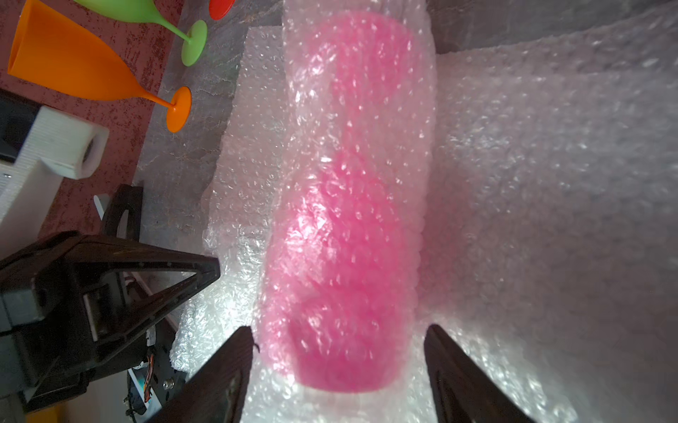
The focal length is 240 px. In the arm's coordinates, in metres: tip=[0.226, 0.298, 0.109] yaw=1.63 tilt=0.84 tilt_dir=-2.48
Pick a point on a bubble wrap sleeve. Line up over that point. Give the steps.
Bubble wrap sleeve: pixel (366, 110)
Going straight down, the gripper lands at: (405, 304)
Error right in the picture ≈ 0.016 m (as if seen from straight overhead; perspective puts the point's pixel left of the landing spot)
Error up in the picture ≈ 0.089 m
Picture right, in the arm's axes = (cos(yaw), sin(yaw)) = (cos(1.63), sin(1.63)) = (-0.059, 0.998)
Picture up, in the arm's axes = (-sin(yaw), cos(yaw)) = (-0.998, -0.059)
Move = error right · picture right + error up · picture up = 0.016 · (-0.059, 0.998) + 0.089 · (-0.998, -0.059) = (-0.090, 0.011) m
New position = tip + move = (0.226, 0.298) + (-0.090, 0.011) = (0.136, 0.309) m
Distance to move = √((-0.090)² + 0.011²) = 0.091 m
Lined up before moving (within 0.02 m)? 0.091 ≥ 0.02, so no
